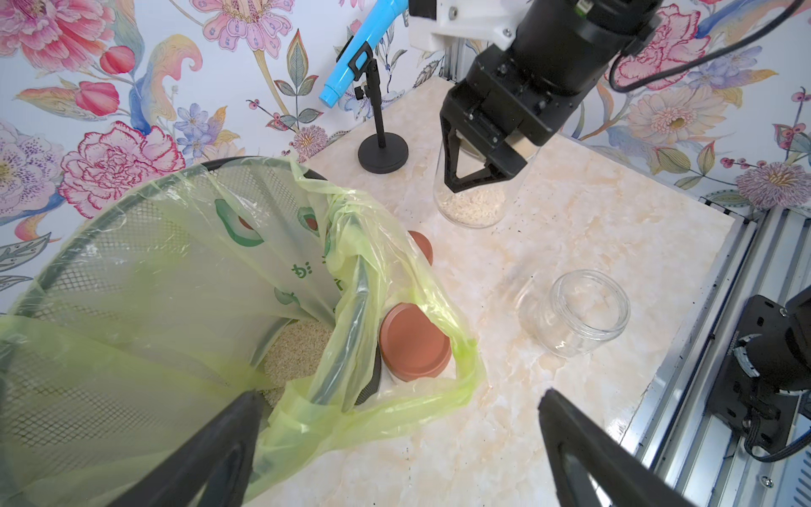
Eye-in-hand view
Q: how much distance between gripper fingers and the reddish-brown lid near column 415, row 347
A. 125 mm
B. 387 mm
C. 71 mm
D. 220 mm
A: D.
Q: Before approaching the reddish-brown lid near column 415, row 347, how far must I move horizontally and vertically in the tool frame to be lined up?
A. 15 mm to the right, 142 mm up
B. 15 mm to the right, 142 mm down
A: B.
